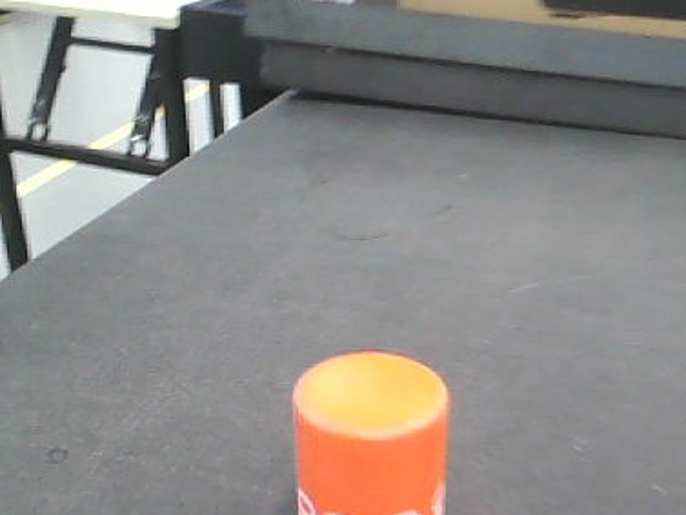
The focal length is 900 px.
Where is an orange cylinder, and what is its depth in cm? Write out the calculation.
Location: (372, 412)
Endpoints: (299, 498), (443, 498)
Span in the image = 443 - 299 = 144 px
Physical span ≈ 4.4 cm
Depth = focal length * physical span / span in the image = 900 * 4.4 / 144 = 27.5 cm
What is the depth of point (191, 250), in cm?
55.9
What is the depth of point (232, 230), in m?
0.584
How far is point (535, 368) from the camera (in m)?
0.443
